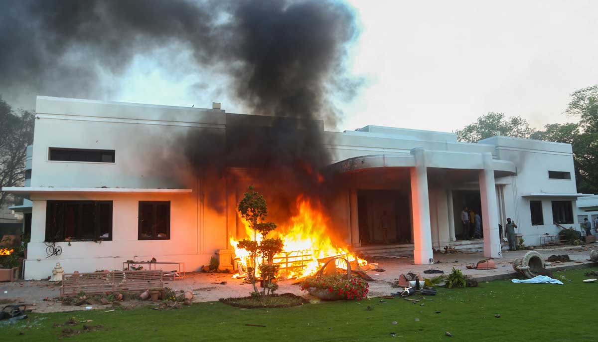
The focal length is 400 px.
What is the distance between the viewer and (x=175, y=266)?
14.8m

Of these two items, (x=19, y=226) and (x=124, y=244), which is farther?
(x=19, y=226)

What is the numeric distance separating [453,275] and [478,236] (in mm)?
13881

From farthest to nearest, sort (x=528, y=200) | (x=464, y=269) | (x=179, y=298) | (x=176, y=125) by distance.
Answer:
(x=528, y=200) → (x=176, y=125) → (x=464, y=269) → (x=179, y=298)

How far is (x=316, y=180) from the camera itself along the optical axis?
16.9 m

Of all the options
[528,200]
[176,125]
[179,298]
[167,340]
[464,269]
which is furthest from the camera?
[528,200]

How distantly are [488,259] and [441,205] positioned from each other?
26.3 ft

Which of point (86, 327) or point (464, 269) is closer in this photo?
point (86, 327)

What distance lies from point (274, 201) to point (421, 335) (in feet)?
37.1

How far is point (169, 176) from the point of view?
1535cm

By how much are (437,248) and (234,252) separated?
36.2ft

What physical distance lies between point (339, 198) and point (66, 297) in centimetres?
1181

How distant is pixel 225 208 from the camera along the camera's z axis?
15.8 m

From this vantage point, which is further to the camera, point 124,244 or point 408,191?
point 408,191

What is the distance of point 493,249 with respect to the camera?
15883mm

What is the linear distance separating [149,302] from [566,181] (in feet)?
87.8

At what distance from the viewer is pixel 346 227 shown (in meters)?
18.5

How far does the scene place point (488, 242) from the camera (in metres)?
16.0

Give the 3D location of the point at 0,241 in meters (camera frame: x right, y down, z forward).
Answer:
(-12.94, 3.04, 17.20)

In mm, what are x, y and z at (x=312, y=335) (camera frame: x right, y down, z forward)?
(204, 2539, 6113)

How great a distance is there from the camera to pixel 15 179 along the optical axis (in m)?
34.8

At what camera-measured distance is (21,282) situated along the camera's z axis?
506 inches

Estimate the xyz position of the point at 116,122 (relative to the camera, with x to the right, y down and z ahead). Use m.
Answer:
(-6.99, -1.84, 15.17)
